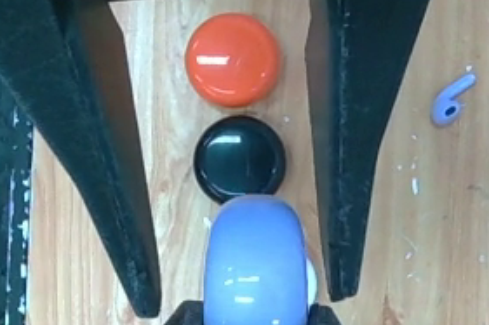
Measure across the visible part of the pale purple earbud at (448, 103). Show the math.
Actual size ≈ 3.4 cm
Endpoints: (431, 121), (475, 77)
Size in the image = √((475 − 431)² + (121 − 77)²) = 62 px
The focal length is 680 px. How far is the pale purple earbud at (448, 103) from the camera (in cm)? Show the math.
Distance = focal length × actual size / size in the image = 680 × 3.4 / 62 = 37.3 cm
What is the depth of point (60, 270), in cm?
37.6
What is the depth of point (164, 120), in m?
0.371
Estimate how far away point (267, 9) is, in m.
0.368
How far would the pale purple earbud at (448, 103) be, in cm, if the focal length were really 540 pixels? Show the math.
Distance = focal length × actual size / size in the image = 540 × 3.4 / 62 = 29.6 cm
